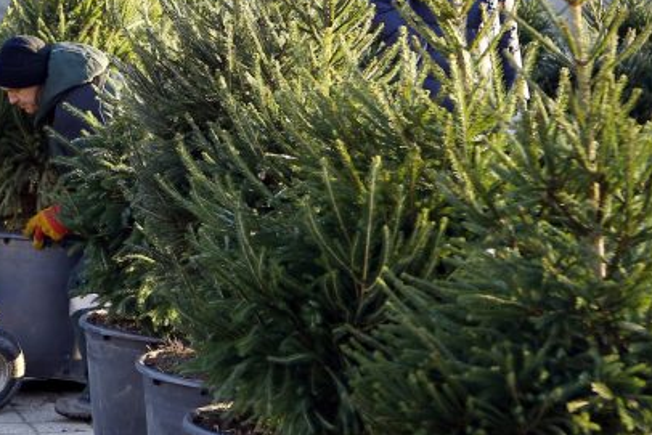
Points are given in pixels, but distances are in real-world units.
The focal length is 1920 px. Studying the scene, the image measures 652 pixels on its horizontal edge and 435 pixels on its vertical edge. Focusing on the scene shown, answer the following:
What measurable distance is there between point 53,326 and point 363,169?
141 inches

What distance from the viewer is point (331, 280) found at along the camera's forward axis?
4.68 metres

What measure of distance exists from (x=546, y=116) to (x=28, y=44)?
420 cm

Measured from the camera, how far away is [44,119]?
26.1 ft

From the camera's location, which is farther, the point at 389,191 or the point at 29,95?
the point at 29,95

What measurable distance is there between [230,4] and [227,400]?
1.57 m

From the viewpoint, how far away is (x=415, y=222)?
474cm

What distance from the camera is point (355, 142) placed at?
4942 mm

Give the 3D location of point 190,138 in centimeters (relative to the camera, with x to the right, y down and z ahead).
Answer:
(-43, -25, 611)

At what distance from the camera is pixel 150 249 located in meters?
6.11

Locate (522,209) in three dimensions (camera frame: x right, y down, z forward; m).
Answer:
(0.40, -0.02, 3.96)

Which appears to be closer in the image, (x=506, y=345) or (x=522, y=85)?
(x=506, y=345)

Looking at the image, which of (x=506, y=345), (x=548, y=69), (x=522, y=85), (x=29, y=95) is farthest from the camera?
(x=548, y=69)

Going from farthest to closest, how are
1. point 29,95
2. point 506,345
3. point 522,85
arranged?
point 29,95 > point 522,85 > point 506,345

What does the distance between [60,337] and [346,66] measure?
2.72 meters

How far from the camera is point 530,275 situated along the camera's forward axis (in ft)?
12.6

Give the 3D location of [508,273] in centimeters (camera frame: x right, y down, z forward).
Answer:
(37, 11, 390)

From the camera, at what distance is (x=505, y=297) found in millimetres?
3877

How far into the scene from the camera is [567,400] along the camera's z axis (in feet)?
12.3

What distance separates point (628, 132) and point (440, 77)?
1.00 metres

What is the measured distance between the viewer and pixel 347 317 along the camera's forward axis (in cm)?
469

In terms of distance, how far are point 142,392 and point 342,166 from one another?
202 centimetres

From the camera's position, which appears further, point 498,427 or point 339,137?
point 339,137
